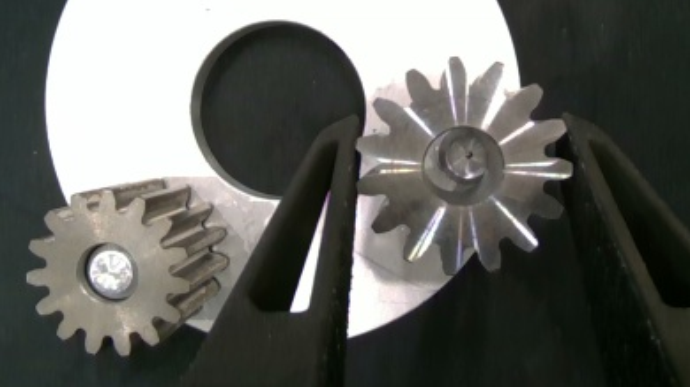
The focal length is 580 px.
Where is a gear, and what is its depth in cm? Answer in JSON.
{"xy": [131, 269], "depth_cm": 14.3}
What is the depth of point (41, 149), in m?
0.175
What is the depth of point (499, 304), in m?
0.172
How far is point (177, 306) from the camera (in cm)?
14.5
